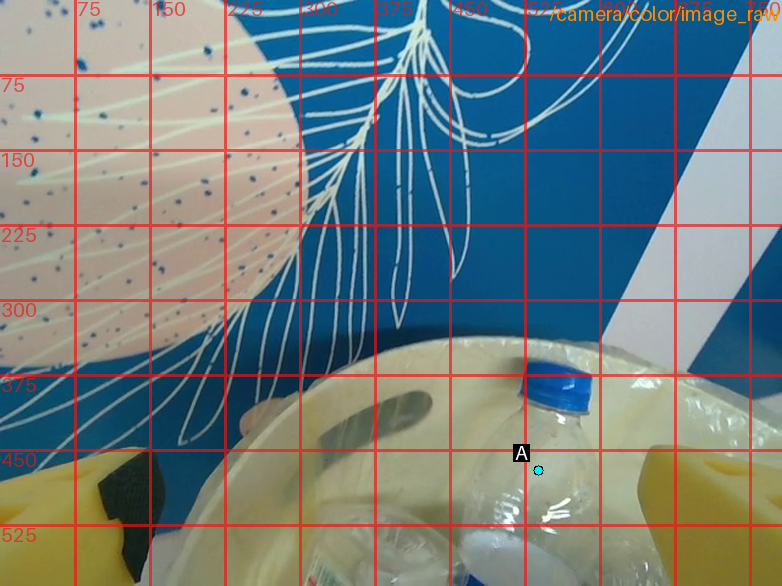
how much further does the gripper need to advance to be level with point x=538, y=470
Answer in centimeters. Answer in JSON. {"value_cm": 9.1}
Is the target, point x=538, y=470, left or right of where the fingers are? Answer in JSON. {"value": "right"}
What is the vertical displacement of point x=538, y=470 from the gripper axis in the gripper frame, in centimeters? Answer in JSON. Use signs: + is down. {"down_cm": 9.4}
